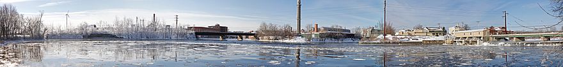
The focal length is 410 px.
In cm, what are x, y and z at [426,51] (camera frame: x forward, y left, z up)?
(2616, -913, -113)

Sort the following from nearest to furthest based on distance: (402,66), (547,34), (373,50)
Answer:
1. (402,66)
2. (373,50)
3. (547,34)

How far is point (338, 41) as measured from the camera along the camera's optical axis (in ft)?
239

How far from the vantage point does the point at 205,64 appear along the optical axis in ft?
43.7

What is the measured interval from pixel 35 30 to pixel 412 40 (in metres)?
65.7

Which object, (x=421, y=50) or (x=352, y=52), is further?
(x=421, y=50)

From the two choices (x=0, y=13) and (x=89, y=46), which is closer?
(x=89, y=46)

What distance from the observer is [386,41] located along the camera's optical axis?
176ft

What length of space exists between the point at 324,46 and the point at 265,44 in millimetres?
9957

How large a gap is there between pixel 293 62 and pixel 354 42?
5713cm

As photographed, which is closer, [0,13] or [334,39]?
[0,13]

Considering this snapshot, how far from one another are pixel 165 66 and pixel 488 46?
34.9m

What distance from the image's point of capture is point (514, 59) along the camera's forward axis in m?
16.4

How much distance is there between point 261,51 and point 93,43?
26.0m

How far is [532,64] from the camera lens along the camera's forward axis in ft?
44.4

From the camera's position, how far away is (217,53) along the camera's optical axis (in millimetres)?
20984

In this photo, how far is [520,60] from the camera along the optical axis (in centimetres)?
1586

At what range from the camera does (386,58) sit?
17297mm

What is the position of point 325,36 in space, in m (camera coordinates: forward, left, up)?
(77.12, -8.26, -0.48)

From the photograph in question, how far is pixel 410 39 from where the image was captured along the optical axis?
223 feet

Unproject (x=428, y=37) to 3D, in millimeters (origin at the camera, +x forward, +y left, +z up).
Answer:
(74438, -26454, -803)

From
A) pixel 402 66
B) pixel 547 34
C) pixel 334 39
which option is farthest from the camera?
pixel 334 39

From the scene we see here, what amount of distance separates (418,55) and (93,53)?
15545 millimetres
